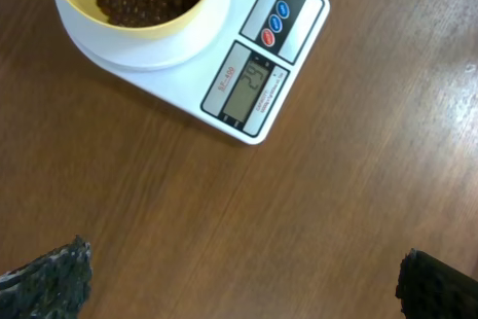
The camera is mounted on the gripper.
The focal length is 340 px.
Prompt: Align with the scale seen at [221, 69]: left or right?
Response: left

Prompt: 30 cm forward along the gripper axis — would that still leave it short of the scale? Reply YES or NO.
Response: NO

